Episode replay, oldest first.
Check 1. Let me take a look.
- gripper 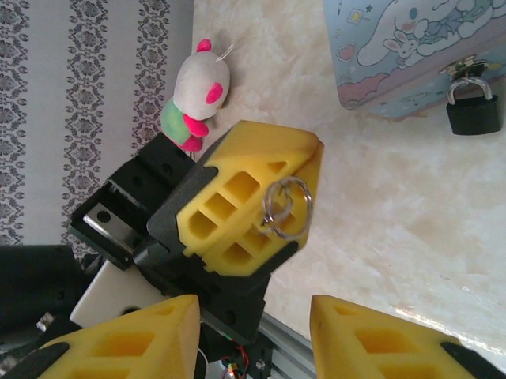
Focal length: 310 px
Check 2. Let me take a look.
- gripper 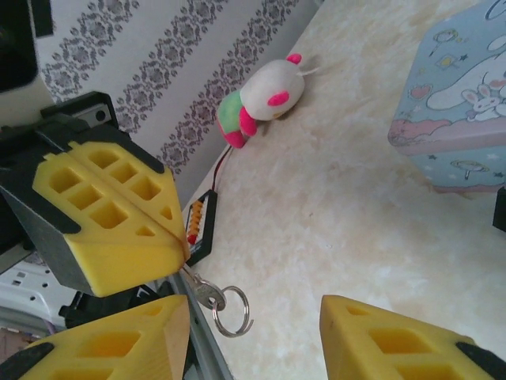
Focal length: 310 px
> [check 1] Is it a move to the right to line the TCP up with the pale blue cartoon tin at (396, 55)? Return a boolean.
true
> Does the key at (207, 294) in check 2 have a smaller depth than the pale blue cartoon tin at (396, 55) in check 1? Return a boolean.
true
